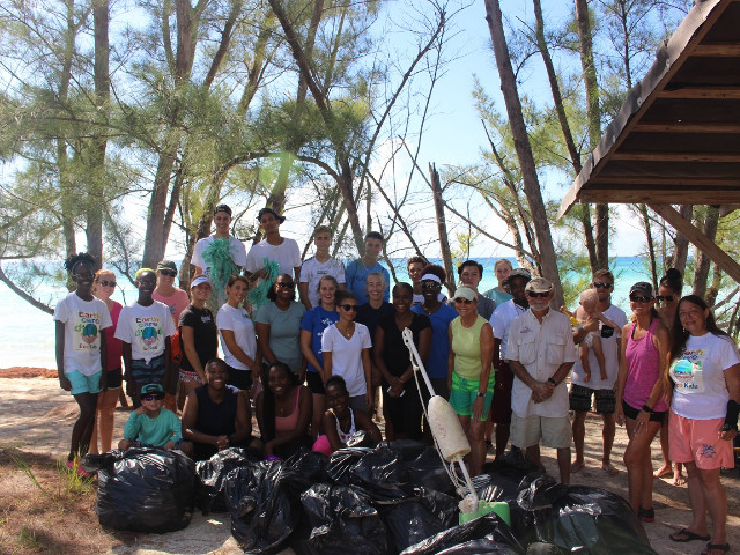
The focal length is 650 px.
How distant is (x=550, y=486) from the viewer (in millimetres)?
3872

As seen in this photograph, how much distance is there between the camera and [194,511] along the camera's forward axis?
459 centimetres

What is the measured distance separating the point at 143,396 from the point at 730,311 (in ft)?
33.8

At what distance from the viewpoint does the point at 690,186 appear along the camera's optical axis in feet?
16.8

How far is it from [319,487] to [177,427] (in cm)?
159

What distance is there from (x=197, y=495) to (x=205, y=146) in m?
4.28

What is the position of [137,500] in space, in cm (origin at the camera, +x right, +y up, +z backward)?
(-148, -142, -410)

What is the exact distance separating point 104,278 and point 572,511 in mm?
4060

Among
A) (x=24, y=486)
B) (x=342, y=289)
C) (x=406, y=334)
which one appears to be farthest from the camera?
(x=342, y=289)

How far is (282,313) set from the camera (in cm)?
565

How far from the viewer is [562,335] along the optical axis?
15.8ft

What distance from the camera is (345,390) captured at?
512 cm

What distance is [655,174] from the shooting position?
4903 mm

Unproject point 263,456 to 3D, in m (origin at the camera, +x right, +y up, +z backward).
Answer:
(-0.86, -1.43, -5.18)

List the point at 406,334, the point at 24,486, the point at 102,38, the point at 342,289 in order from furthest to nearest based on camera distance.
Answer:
the point at 102,38 > the point at 342,289 > the point at 24,486 > the point at 406,334

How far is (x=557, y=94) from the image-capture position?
894cm

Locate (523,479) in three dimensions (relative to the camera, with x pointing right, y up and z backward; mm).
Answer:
(965, -1273, -4114)

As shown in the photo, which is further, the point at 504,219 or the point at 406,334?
the point at 504,219

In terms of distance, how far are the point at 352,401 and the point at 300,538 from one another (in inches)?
63.6

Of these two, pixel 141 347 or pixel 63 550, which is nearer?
pixel 63 550

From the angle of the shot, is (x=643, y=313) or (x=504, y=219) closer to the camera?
(x=643, y=313)

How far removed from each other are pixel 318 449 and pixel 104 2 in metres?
7.45

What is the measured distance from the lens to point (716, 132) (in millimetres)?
4276
